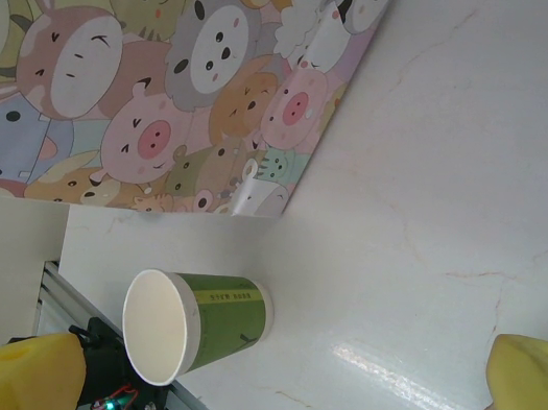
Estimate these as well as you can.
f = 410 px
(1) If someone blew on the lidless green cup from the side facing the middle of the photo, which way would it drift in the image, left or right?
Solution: left
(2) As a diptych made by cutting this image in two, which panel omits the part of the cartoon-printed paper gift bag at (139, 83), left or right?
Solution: right
